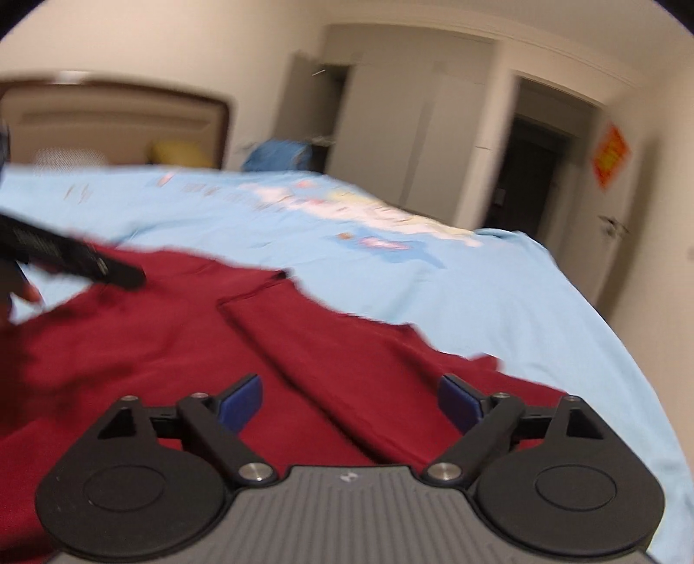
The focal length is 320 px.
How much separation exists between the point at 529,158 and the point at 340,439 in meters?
4.275

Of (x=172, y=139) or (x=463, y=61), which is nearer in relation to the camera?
(x=172, y=139)

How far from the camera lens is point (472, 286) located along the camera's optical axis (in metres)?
0.557

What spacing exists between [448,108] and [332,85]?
4.754 ft

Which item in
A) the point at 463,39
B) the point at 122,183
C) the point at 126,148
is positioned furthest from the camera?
the point at 463,39

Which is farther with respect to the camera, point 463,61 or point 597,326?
point 463,61

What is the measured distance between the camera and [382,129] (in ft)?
8.512

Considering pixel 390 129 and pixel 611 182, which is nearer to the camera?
pixel 611 182

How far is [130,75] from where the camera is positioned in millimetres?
1267

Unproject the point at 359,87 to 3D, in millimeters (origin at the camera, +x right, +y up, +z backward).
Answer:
(67, 2000, -2555)

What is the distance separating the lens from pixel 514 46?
1.871m

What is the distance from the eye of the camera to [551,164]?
10.585ft

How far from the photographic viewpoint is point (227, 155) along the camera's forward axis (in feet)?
7.771

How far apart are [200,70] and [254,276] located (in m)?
2.334

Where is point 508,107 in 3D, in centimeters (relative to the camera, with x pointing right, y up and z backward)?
(131.2, 161.7, -211.5)

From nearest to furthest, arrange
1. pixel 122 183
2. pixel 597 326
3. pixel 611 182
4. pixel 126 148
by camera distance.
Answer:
pixel 597 326 → pixel 122 183 → pixel 126 148 → pixel 611 182

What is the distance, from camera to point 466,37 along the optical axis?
79.12 inches

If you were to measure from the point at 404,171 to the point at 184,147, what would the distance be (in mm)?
1811

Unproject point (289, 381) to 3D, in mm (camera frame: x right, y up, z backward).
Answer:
(-47, -60, -230)

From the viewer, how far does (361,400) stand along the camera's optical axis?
0.222 metres

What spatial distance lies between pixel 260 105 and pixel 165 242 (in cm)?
258.7

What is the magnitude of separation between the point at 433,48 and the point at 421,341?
3.024 m

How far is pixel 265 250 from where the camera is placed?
20.48 inches
